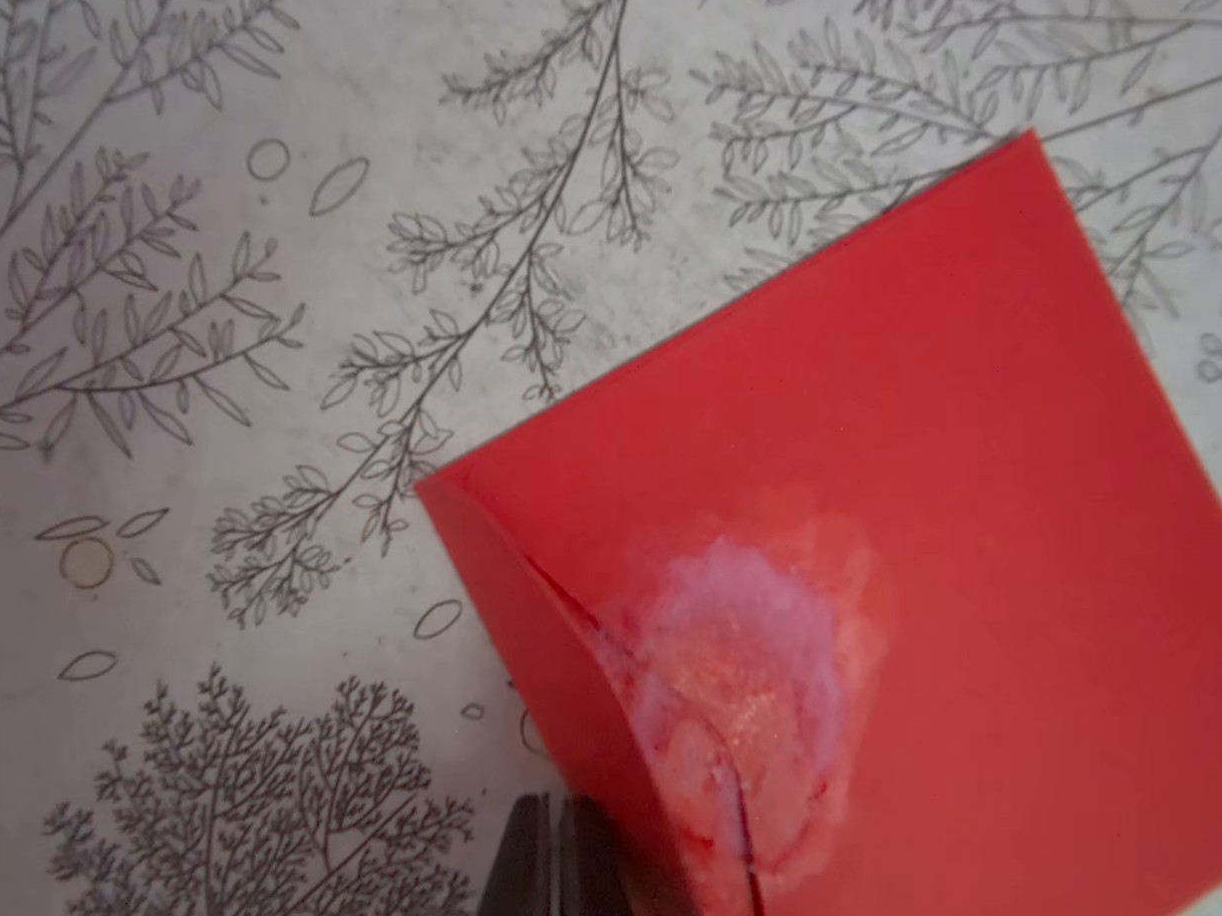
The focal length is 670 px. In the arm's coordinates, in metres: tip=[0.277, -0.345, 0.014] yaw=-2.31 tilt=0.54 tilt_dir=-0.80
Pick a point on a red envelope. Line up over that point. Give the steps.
Red envelope: pixel (870, 591)
Going straight down, the gripper lands at: (571, 810)
Gap right in the picture ≈ 0.045 m
Gap up in the picture ≈ 0.030 m
Picture right, in the arm's axes = (cos(yaw), sin(yaw)) = (cos(-2.31), sin(-2.31)) = (-0.674, -0.739)
Picture up, in the arm's axes = (-sin(yaw), cos(yaw)) = (0.739, -0.674)
Move = gap right * picture right + gap up * picture up = 0.045 * (-0.674, -0.739) + 0.030 * (0.739, -0.674) = (-0.008, -0.053) m
New position = tip + move = (0.277, -0.345) + (-0.008, -0.053) = (0.269, -0.398) m
Distance to move = sqrt((-0.008)^2 + (-0.053)^2) = 0.054 m
Lined up before moving (within 0.02 m)? 0.054 >= 0.02, so no
